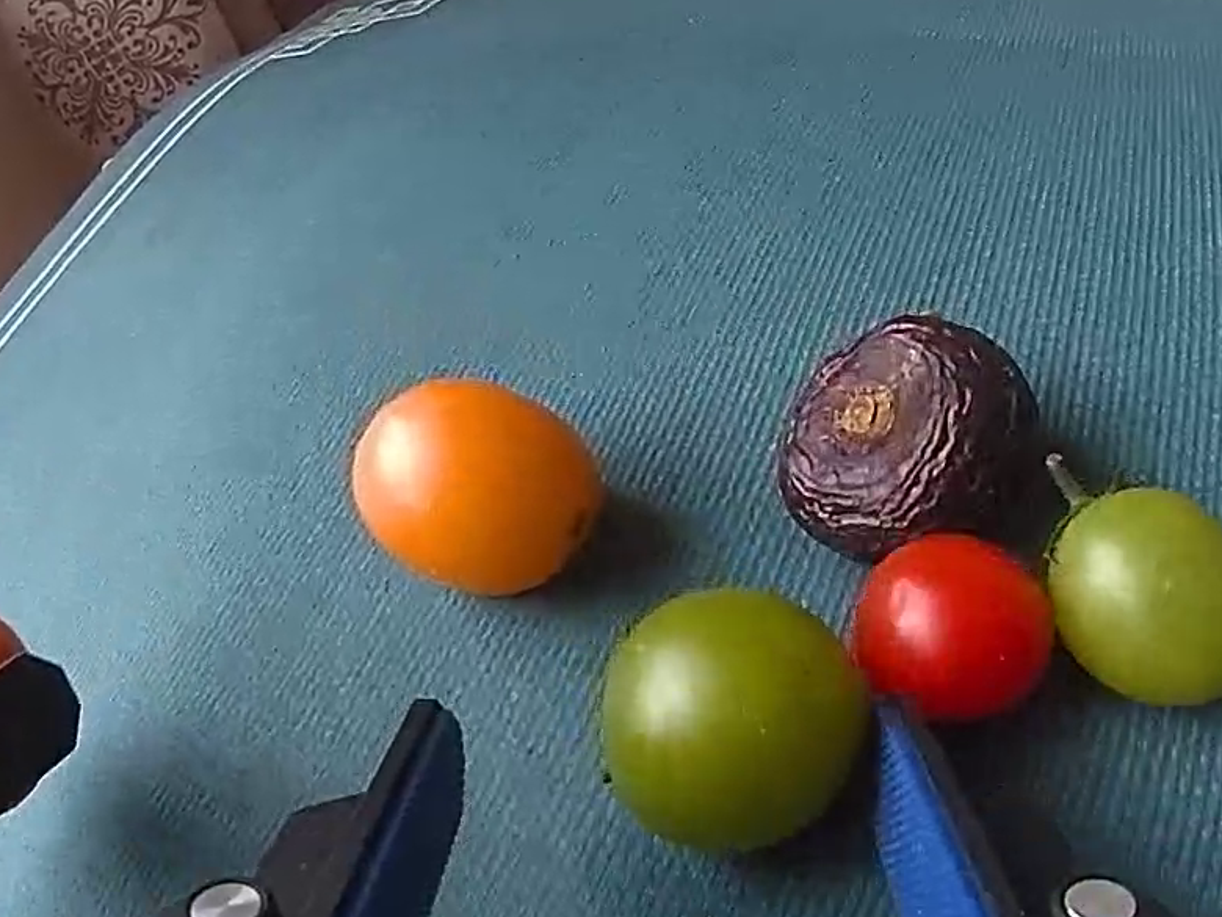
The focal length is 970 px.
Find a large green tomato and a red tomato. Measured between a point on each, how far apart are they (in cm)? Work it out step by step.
Large green tomato: pixel (737, 707), depth: about 11.0 cm
Red tomato: pixel (954, 623), depth: about 11.6 cm
Offset across the image: about 2.9 cm
Depth offset = 11.6 - 11.0 = 0.6 cm
Distance = sqrt(offset across the image^2 + depth offset^2) = sqrt(2.9^2 + 0.6^2) = 3.0 cm
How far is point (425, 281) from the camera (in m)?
0.238
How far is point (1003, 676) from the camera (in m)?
0.115
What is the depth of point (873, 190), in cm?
21.2
